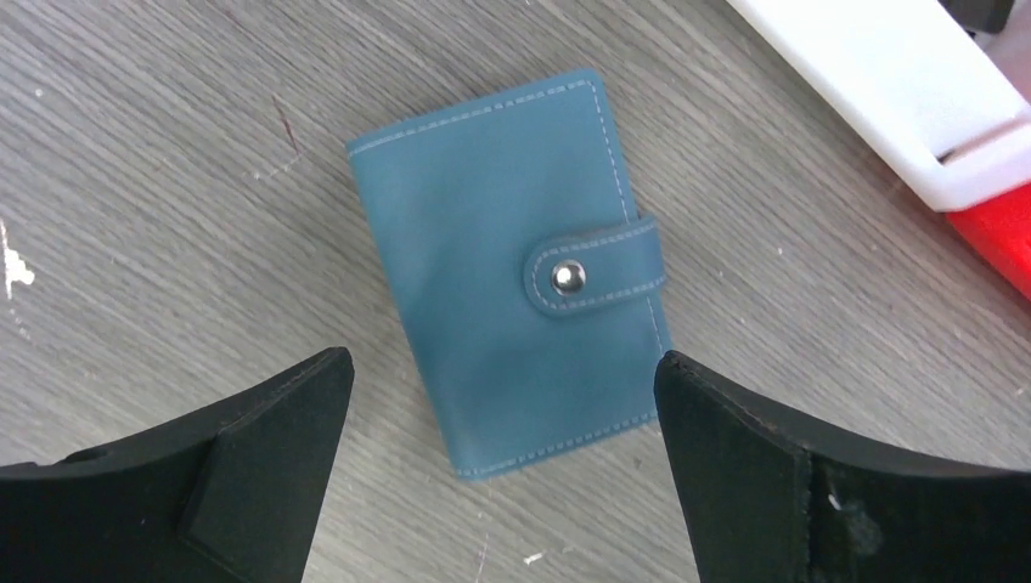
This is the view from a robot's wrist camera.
<question>How much is the width of the card holder?</question>
<answer>7.7 centimeters.</answer>
<question>Guess how far the card holder is from the lens.</question>
<answer>14.6 centimeters.</answer>
